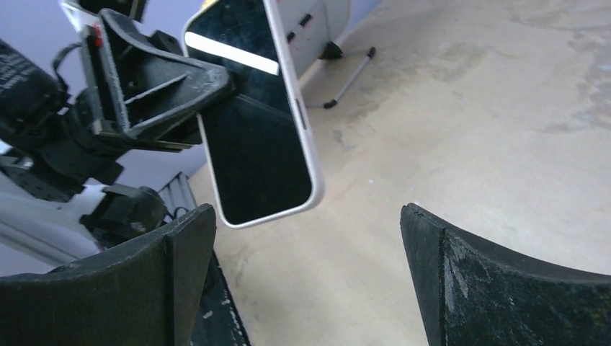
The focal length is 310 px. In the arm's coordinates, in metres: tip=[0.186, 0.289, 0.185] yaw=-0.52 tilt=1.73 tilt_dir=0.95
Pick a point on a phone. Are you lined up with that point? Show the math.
Phone: pixel (268, 182)
Going straight down, the gripper lands at: (425, 338)
Offset right in the image ≈ -0.025 m
Offset up in the image ≈ 0.034 m
Image right, in the arm's axes = (cos(yaw), sin(yaw)) = (cos(-0.52), sin(-0.52)) = (0.868, -0.497)
Image up, in the arm's axes = (-sin(yaw), cos(yaw)) = (0.497, 0.868)
Move = offset right * image right + offset up * image up = -0.025 * (0.868, -0.497) + 0.034 * (0.497, 0.868) = (-0.005, 0.042) m
New position = tip + move = (0.186, 0.289) + (-0.005, 0.042) = (0.181, 0.331) m
Length of the move = sqrt((-0.005)^2 + 0.042^2) = 0.042 m
Lined up (within 0.02 m)? 0.042 >= 0.02, so no
